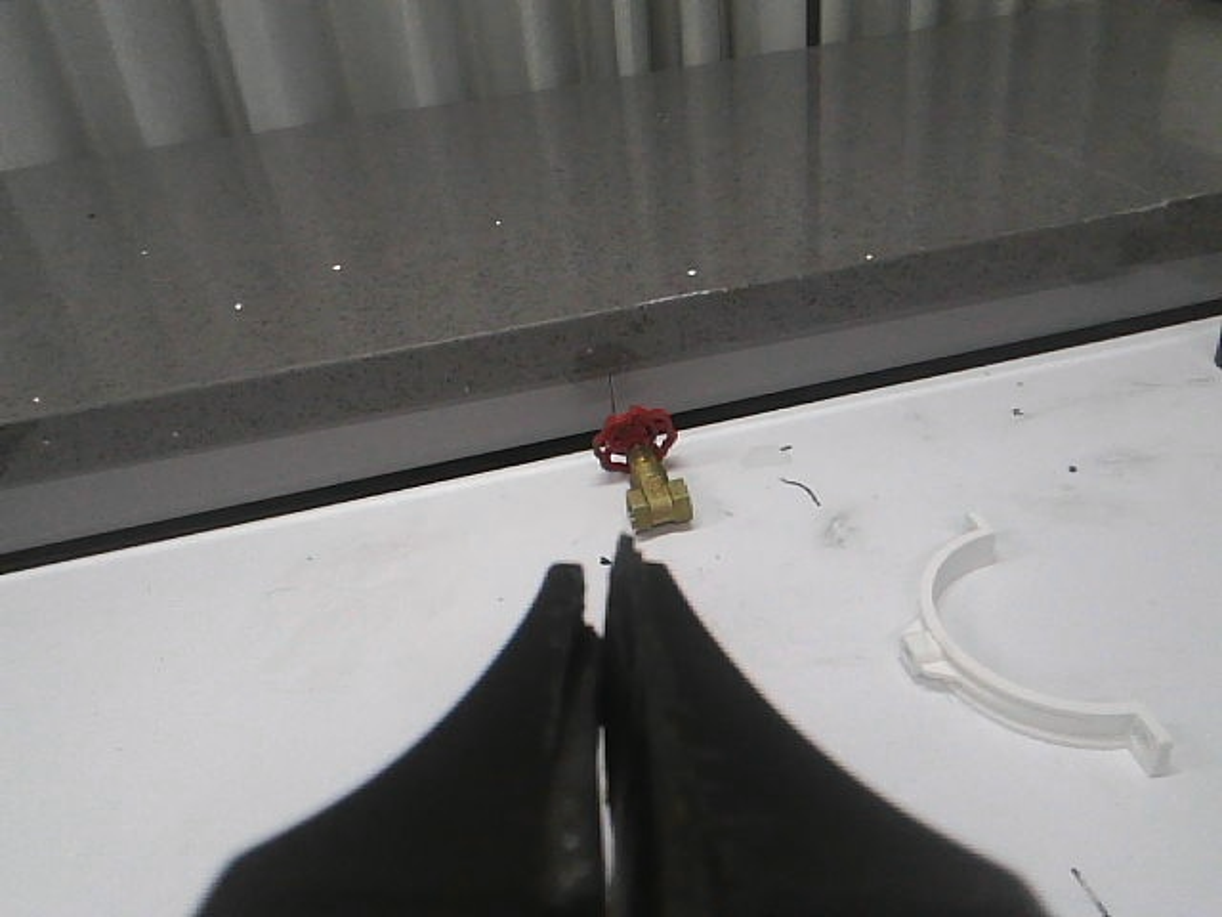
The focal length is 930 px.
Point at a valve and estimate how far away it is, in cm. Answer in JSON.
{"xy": [634, 440], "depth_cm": 55.7}
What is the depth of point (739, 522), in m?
0.53
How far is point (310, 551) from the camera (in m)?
0.55
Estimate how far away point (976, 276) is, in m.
0.60
